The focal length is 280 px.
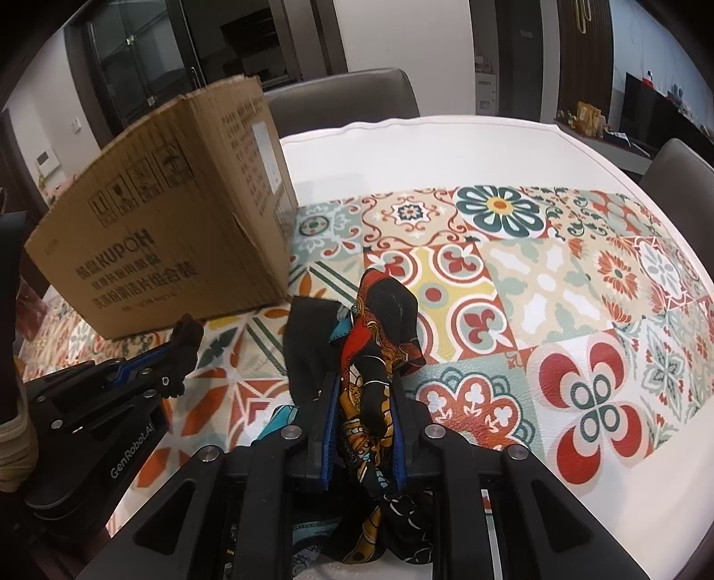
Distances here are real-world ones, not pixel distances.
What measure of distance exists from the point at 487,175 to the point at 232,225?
28.4 centimetres

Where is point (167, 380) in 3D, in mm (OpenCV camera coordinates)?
(-104, 39, 117)

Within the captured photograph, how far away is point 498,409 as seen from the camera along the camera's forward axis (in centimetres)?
13.0

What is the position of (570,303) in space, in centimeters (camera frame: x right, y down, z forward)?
(15.2, -0.3, 15.9)

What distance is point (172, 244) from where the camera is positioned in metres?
0.135

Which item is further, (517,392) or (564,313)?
(564,313)

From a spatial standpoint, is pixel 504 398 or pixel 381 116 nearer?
pixel 504 398

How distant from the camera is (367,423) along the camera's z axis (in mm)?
90

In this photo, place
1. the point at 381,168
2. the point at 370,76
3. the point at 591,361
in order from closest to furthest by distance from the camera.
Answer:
1. the point at 591,361
2. the point at 381,168
3. the point at 370,76

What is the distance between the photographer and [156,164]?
3.77 inches

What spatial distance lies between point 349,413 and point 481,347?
0.318 ft

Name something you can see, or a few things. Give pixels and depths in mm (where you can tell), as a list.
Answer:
- colorful scarf (379, 330): 126 mm
- table (603, 321)

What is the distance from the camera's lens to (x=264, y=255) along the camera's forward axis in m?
0.162

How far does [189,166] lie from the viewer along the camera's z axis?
10.3 centimetres

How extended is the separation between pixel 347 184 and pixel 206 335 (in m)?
0.222

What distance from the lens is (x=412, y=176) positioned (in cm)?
28.7

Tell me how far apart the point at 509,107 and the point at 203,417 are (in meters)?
3.682

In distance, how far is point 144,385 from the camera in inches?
3.86
